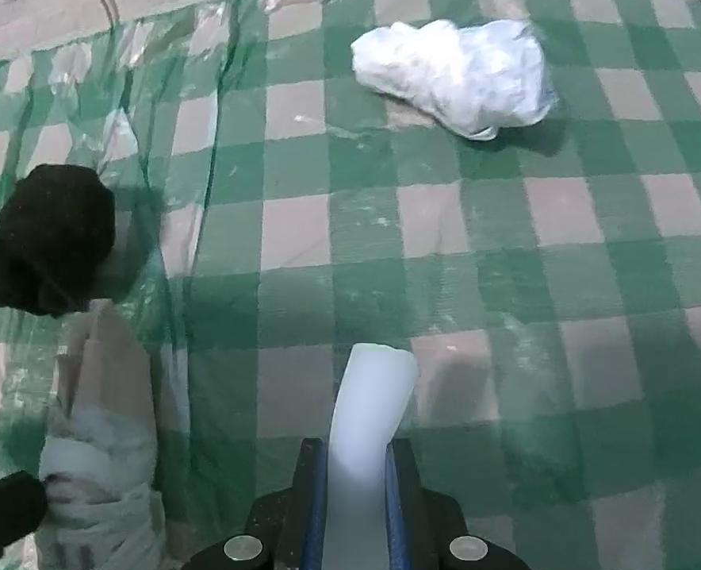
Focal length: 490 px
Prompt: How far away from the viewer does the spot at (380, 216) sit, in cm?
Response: 21

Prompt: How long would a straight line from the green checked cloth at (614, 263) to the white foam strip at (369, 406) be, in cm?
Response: 13

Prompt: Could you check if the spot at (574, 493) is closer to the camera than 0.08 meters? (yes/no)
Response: no

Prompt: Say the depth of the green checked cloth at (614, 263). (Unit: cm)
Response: 19

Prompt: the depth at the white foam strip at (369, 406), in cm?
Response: 12

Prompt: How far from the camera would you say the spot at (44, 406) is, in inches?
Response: 7

